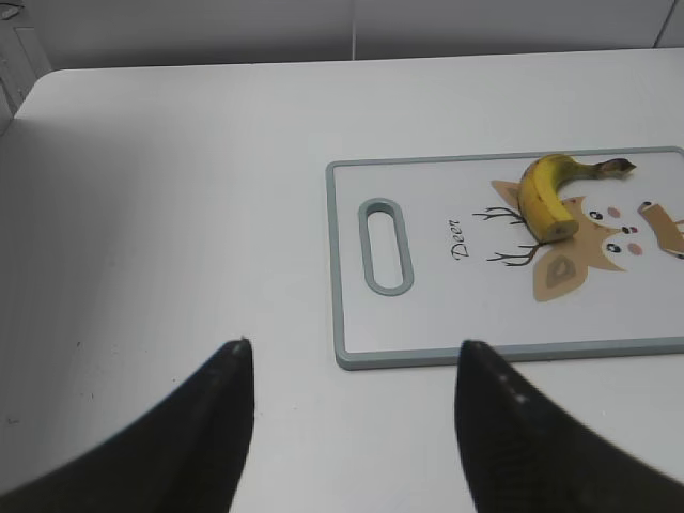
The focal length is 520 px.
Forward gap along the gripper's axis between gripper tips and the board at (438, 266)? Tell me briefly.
30.4 cm more.
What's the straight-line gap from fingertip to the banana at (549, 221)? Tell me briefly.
About 36.3 cm straight-line.
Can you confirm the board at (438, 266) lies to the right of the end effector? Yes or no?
yes
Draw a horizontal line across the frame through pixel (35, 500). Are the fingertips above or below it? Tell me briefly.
The fingertips appear above pixel (35, 500) in the frame.
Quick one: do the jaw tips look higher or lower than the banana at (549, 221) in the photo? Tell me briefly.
In the photo, the jaw tips appear lower than the banana at (549, 221).
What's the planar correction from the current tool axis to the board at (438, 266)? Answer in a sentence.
The alignment correction needed for the board at (438, 266) in the gripper's frame is 7.5 cm to the right and 10.3 cm down.
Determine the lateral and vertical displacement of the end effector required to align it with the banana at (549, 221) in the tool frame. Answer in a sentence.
It's 16.7 cm to the right and 6.7 cm down.
